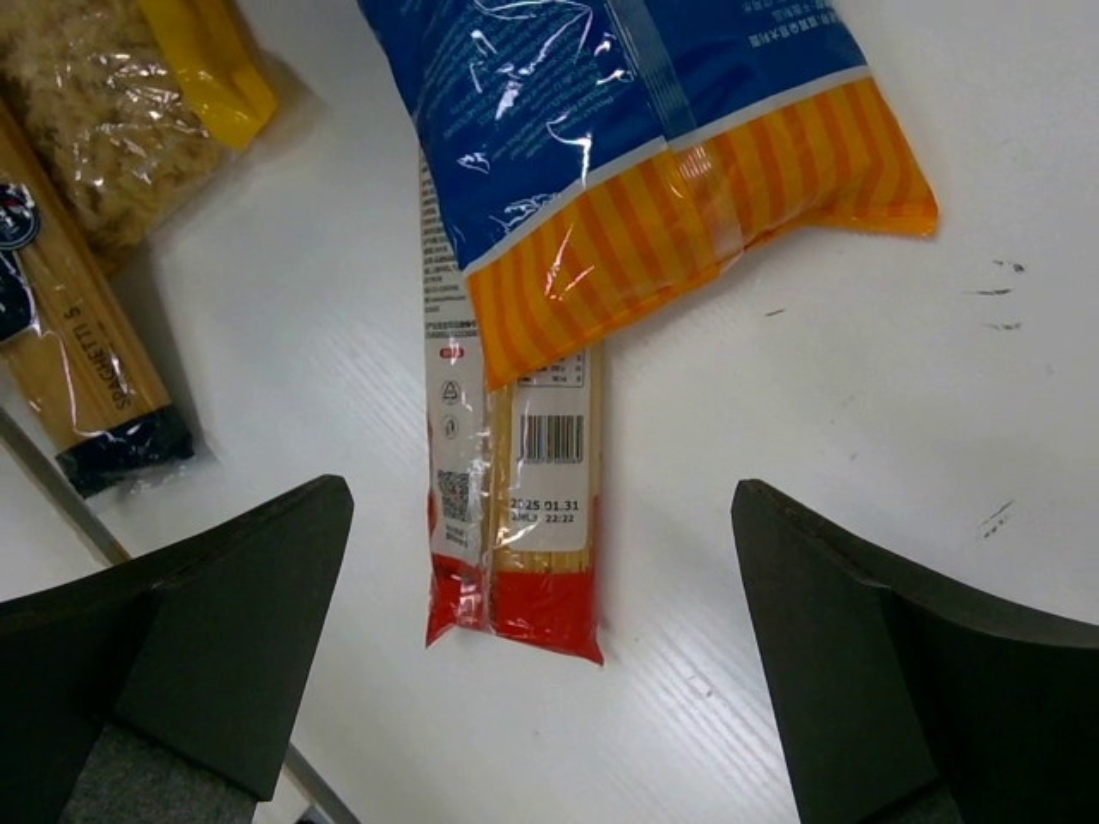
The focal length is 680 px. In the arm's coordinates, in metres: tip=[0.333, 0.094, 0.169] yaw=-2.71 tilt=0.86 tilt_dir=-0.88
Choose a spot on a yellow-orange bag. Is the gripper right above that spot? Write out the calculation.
Yellow-orange bag: pixel (620, 145)
Going straight down, the gripper lands at: (654, 433)
Offset right in the picture ≈ -0.002 m
Offset up in the picture ≈ 0.106 m
Picture right, in the arm's axes = (cos(yaw), sin(yaw)) = (cos(-2.71), sin(-2.71)) = (-0.908, -0.418)
Picture up, in the arm's axes = (-sin(yaw), cos(yaw)) = (0.418, -0.908)
Move = offset right × picture right + offset up × picture up = -0.002 × (-0.908, -0.418) + 0.106 × (0.418, -0.908) = (0.046, -0.095) m
Goal = tip + move = (0.333, 0.094) + (0.046, -0.095) = (0.379, -0.001) m
Length of the move = √(0.046² + (-0.095)²) = 0.106 m
Lined up (within 0.02 m)? 0.106 ≥ 0.02, so no
